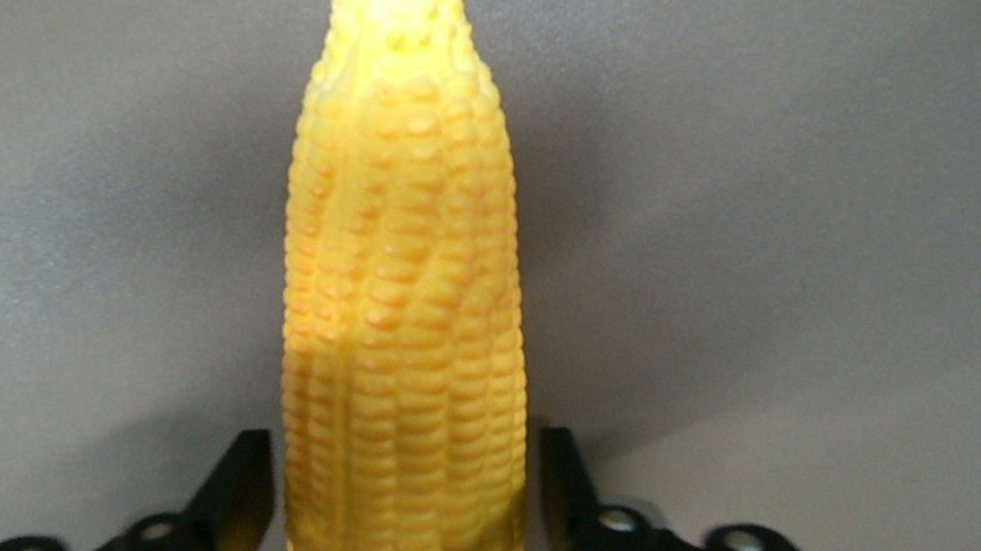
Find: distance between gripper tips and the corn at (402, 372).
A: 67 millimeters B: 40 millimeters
A: 67 millimeters
